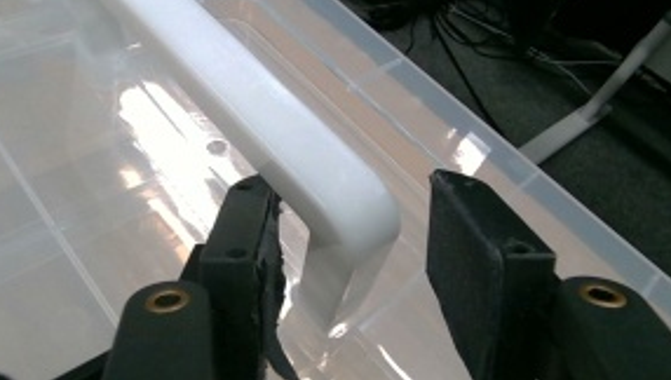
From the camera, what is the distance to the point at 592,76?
5.773 feet

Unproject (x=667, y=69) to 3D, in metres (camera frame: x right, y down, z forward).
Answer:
(0.899, -0.329, 1.406)

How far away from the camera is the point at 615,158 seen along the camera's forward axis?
5.052 ft

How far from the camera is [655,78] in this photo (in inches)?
68.79

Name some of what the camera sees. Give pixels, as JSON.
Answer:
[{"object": "white handle", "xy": [217, 71]}]

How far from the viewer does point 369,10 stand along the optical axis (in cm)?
163.5

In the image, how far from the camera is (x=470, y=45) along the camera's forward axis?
170.8 centimetres

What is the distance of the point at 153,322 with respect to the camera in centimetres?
6.4

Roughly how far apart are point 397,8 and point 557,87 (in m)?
0.584

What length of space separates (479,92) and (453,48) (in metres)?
0.206

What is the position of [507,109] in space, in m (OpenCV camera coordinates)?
(0.520, -0.246, 1.559)

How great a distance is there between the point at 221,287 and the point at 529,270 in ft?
0.144

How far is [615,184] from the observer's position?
147.2cm

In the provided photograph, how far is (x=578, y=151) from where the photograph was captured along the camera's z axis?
59.64 inches
